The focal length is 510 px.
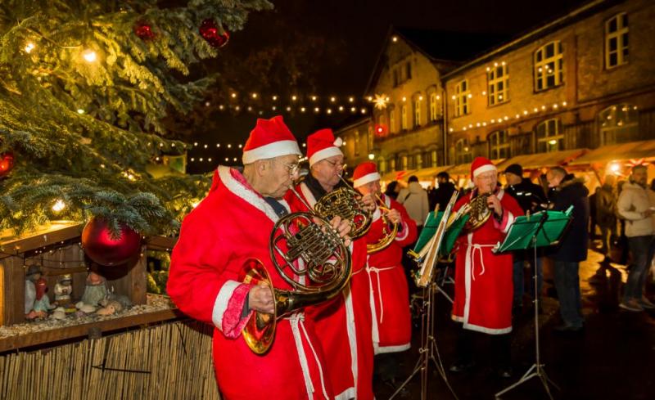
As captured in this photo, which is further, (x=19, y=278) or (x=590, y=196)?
(x=590, y=196)

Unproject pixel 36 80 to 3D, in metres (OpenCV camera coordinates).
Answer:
(-2.77, -1.14, 4.84)

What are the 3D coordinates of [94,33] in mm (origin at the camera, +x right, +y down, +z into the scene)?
(-2148, -1533, 4688)

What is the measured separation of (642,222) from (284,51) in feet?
22.6

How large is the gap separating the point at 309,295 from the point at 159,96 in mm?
4510

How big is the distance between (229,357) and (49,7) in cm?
397

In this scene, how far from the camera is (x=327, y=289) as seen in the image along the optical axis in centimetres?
249

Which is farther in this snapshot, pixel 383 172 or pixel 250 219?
pixel 383 172

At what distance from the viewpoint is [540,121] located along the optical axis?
22609mm

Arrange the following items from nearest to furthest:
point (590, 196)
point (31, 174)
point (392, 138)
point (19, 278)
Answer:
point (19, 278) < point (31, 174) < point (590, 196) < point (392, 138)

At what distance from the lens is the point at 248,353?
2584 mm

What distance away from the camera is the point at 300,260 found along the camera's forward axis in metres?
2.80

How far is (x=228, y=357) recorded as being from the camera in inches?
103

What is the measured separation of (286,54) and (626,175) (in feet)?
37.6

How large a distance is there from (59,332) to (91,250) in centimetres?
66

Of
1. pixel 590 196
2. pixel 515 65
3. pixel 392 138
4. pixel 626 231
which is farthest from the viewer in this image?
pixel 392 138

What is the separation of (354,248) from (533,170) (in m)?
17.5

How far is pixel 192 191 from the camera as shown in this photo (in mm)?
5426

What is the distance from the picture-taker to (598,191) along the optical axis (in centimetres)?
1341

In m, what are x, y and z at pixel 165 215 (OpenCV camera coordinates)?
(-1.18, 0.11, 3.71)

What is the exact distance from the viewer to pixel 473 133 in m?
27.4

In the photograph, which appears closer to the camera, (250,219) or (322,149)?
(250,219)

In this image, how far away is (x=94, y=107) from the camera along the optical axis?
6047 mm
